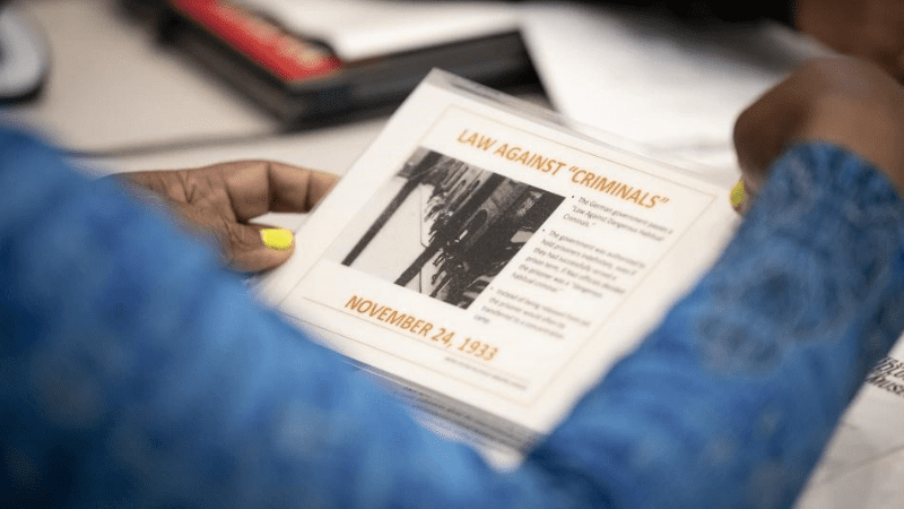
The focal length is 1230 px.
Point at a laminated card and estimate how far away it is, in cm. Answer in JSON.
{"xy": [497, 261], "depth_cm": 59.8}
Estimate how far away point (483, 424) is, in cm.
55.8
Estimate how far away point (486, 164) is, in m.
0.630
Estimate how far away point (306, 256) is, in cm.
61.2
